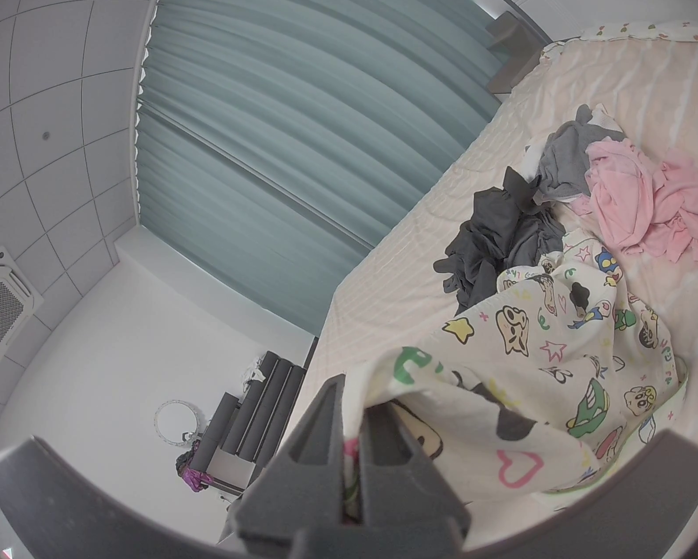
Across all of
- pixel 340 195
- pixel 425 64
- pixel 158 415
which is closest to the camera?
pixel 425 64

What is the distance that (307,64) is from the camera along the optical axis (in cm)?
97.8

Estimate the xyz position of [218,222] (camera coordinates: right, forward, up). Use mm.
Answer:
(-1285, 1989, 540)

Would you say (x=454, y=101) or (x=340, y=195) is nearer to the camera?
(x=454, y=101)

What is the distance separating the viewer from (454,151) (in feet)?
3.871

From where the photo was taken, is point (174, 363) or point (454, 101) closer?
point (454, 101)

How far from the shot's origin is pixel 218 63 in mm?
989

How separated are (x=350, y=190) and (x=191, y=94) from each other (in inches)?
57.95

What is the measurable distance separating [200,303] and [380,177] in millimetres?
2420

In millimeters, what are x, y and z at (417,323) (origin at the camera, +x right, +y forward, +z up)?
(196, 638, -128)

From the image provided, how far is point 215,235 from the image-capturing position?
2119 millimetres

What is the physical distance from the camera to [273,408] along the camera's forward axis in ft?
7.383

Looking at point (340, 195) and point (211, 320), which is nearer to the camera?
point (340, 195)

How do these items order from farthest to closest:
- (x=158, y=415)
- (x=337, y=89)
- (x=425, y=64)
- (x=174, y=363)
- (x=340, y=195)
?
1. (x=174, y=363)
2. (x=158, y=415)
3. (x=340, y=195)
4. (x=337, y=89)
5. (x=425, y=64)

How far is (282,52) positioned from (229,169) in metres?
0.971

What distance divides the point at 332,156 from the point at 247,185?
763 millimetres

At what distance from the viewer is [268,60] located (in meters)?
0.973

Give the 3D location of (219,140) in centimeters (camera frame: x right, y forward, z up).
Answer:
(-100.2, 139.9, 104.9)

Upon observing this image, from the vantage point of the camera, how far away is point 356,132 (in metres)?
1.230

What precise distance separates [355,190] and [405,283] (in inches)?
36.67

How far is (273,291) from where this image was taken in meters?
2.517

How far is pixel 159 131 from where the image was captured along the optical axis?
138.7 centimetres

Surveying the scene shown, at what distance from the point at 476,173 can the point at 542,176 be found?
426 mm
